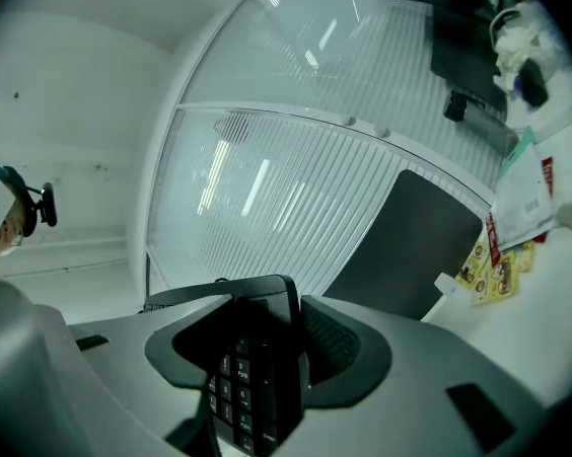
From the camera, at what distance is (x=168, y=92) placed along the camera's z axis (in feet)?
2.87

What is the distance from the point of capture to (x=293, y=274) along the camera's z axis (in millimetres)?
468

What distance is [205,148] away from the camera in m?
0.71

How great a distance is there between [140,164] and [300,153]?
1916 mm

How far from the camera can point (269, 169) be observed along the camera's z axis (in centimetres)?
49.5

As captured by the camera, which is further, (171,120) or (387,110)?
(171,120)

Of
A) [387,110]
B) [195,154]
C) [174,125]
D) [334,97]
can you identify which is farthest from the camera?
[174,125]

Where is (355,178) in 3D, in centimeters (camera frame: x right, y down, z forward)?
(17.6, -12.2, 36.1)

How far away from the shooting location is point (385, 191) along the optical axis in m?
0.33

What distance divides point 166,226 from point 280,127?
1165 mm

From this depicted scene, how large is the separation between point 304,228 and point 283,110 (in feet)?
1.33

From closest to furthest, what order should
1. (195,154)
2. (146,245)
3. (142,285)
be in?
(195,154) → (146,245) → (142,285)

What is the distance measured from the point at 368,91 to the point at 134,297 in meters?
2.62

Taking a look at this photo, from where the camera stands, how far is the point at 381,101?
0.965 ft

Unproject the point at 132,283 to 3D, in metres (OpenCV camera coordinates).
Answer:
(-2.008, 0.772, 1.412)

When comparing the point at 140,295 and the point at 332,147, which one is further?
the point at 140,295

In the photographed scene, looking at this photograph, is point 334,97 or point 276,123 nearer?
point 334,97

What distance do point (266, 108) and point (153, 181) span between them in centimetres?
126.7

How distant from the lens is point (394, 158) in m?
0.31

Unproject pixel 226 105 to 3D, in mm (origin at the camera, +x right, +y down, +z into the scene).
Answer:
(-283, -612, 597)

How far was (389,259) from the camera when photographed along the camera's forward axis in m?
0.30

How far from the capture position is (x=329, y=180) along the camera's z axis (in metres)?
0.40

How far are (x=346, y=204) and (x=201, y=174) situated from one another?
2.438 feet
